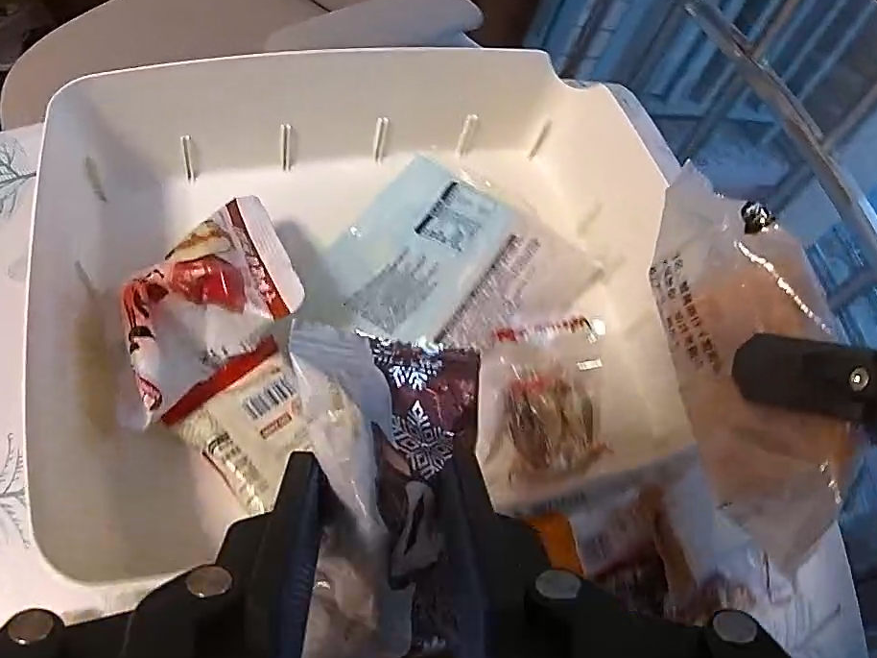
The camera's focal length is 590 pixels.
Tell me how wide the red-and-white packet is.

8.4 cm

